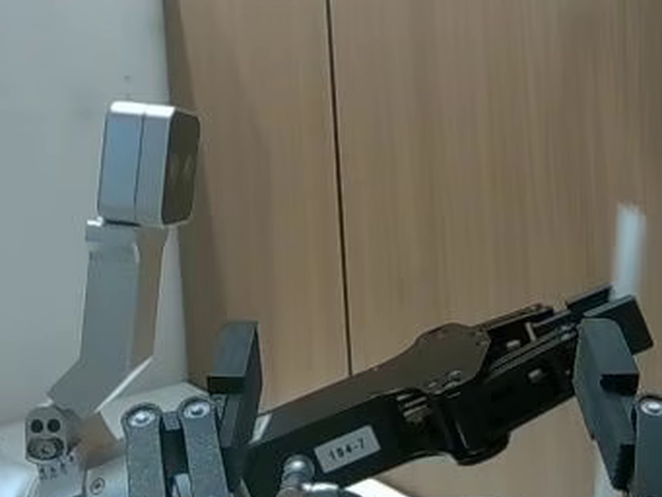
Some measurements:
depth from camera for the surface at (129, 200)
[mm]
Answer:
About 272 mm.
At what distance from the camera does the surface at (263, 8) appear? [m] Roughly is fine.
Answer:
About 0.73 m.
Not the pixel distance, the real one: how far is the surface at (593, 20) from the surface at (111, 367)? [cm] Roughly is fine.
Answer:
About 32 cm.
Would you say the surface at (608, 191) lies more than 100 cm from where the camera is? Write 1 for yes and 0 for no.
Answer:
0
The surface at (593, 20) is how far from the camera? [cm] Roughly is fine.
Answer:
About 42 cm.
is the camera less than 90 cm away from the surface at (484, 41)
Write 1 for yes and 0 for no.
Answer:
1
